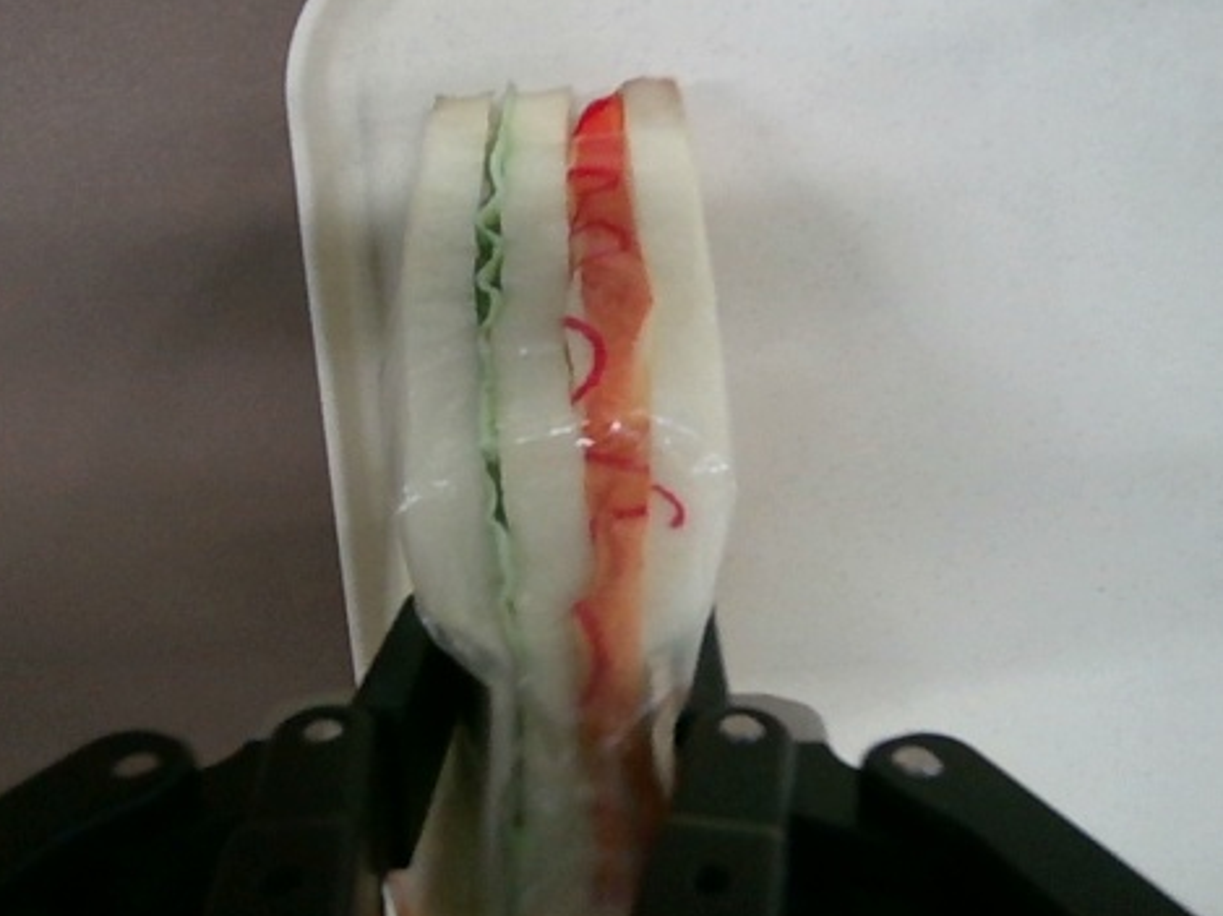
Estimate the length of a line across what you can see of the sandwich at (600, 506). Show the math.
Actual size ≈ 4.5 cm
Edges: (402, 506), (731, 506)
Apparent size = 731 - 402 = 329 px
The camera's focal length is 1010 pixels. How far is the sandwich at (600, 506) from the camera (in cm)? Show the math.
Distance = focal length · actual size / apparent size = 1010 · 4.5 / 329 = 13.8 cm
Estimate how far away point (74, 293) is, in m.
0.224
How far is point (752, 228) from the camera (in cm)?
20.7
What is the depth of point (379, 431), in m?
0.219
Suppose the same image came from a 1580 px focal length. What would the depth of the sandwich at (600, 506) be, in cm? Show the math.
Distance = focal length · actual size / apparent size = 1580 · 4.5 / 329 = 21.6 cm
